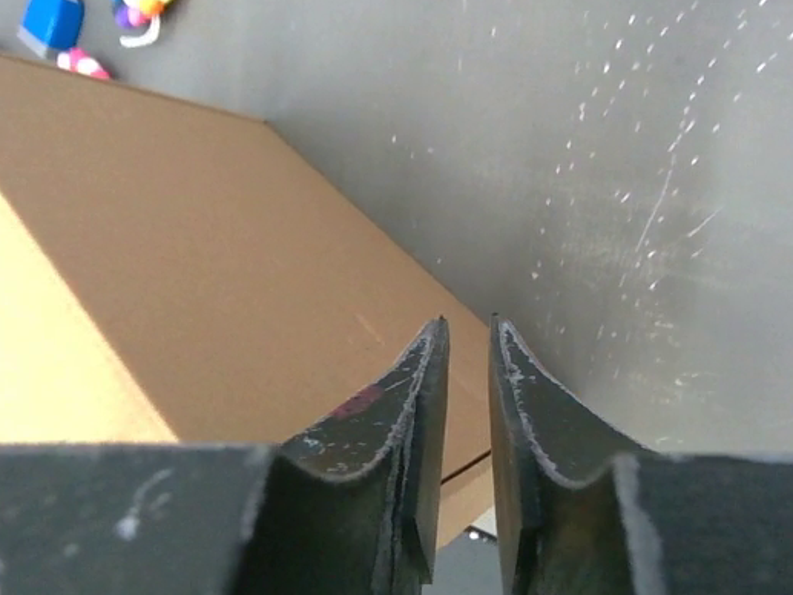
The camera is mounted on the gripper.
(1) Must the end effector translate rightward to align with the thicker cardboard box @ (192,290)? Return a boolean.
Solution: False
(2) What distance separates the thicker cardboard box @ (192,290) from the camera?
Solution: Approximately 190 millimetres.
